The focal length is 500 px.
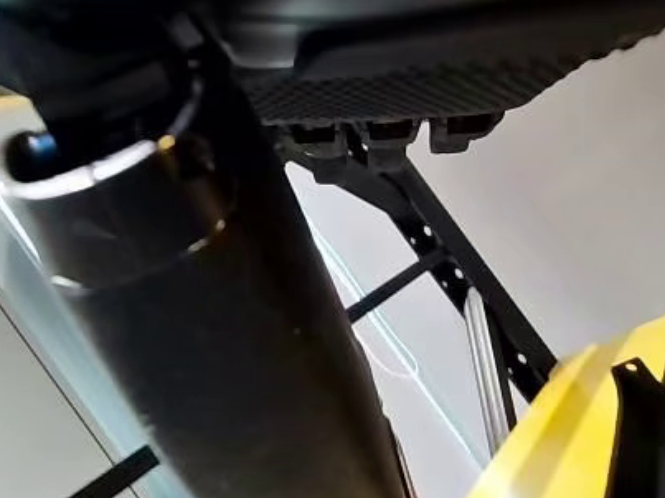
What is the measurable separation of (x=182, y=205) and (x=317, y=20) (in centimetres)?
2.3

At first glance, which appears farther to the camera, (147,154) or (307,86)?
(307,86)

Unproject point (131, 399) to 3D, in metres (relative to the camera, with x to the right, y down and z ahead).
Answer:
(-0.024, 0.018, 0.059)

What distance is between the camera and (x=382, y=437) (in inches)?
2.84

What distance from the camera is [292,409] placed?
0.202 ft

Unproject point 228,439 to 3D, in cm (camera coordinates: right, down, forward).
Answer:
(-1.3, 2.4, 6.2)

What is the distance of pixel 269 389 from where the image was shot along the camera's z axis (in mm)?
60

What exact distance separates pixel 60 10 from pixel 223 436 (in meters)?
0.048

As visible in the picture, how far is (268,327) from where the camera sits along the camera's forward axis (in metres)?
0.056

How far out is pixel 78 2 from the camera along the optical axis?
4.9 cm

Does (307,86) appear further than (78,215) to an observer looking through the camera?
Yes

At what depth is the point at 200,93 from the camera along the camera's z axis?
52 mm

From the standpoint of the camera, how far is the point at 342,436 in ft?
0.217

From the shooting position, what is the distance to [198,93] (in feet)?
0.170

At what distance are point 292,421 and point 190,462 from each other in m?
0.015

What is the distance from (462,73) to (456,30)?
1.2 centimetres

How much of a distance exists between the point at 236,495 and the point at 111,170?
47 mm

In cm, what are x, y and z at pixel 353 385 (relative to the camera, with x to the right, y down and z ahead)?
(0.3, 1.8, 6.6)

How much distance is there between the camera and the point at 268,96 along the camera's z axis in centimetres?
7.2
